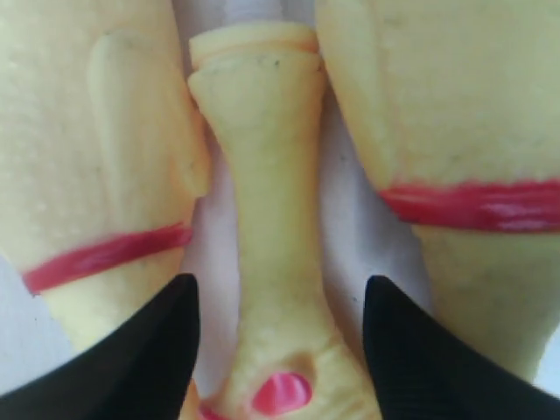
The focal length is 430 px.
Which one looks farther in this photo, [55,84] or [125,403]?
[55,84]

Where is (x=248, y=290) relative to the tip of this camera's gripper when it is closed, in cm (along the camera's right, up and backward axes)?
(-1.0, 0.4, -0.2)

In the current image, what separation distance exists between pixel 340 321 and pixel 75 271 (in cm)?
8.5

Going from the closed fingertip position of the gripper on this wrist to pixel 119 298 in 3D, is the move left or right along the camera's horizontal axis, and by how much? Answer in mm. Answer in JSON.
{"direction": "left", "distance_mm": 45}

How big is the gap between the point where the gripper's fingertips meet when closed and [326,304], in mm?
16

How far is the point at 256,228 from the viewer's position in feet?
0.397

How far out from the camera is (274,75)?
11.4 cm

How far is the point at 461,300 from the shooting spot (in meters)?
0.095

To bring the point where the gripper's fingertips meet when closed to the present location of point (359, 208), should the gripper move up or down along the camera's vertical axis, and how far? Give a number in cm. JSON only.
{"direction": "up", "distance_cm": 2.6}

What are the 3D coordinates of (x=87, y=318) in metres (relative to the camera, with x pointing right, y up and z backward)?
(-0.052, -0.035, -0.118)

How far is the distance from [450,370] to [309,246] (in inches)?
2.20

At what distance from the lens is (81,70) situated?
0.352 feet

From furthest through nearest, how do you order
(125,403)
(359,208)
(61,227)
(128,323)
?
(359,208), (61,227), (128,323), (125,403)

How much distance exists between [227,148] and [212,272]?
5.8 centimetres

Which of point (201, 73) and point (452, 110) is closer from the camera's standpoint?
point (452, 110)

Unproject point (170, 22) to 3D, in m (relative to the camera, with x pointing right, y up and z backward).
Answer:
(-0.034, 0.052, -0.135)

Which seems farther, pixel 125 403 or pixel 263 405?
pixel 263 405

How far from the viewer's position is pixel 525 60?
76 mm

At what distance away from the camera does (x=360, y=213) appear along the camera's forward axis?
0.469ft

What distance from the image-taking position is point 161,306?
0.095 metres

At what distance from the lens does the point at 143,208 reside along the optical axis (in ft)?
0.387

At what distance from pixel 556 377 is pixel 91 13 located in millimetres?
164

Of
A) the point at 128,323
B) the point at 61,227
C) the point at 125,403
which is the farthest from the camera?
the point at 61,227

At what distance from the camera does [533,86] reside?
0.076 metres

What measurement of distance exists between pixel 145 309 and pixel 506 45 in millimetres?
88

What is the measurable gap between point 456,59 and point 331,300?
9.3 centimetres

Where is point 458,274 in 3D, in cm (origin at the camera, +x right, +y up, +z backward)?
(3.9, -1.8, -9.4)
